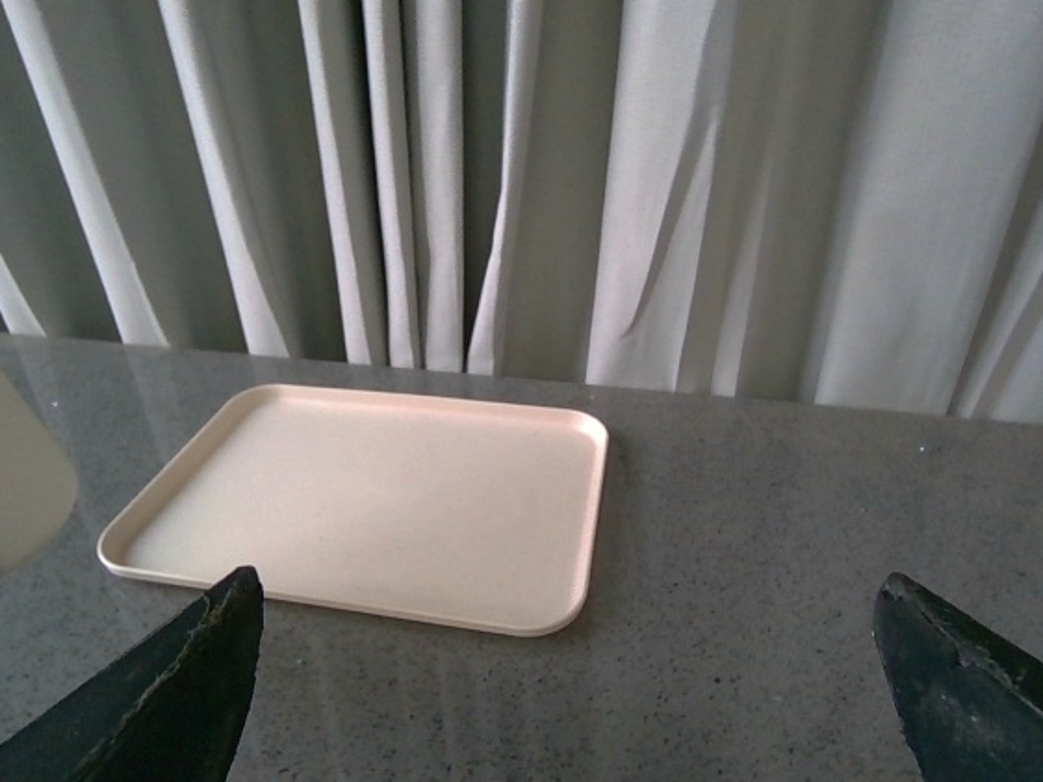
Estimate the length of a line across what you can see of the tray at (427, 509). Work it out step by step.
Actual size ≈ 30.8 cm
Edges: (161, 470), (595, 529)
Size in pixels = √((595 − 161)² + (529 − 470)²) = 438 px
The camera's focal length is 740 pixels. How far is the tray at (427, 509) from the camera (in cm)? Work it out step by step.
Distance from the camera = focal length × actual size ÷ size in pixels = 740 × 30.8 ÷ 438 = 52.0 cm
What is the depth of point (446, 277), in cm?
60.7
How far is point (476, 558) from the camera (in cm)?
45.8
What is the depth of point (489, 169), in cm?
55.8
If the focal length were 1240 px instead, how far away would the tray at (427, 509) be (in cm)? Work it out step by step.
Distance from the camera = focal length × actual size ÷ size in pixels = 1240 × 30.8 ÷ 438 = 87.2 cm
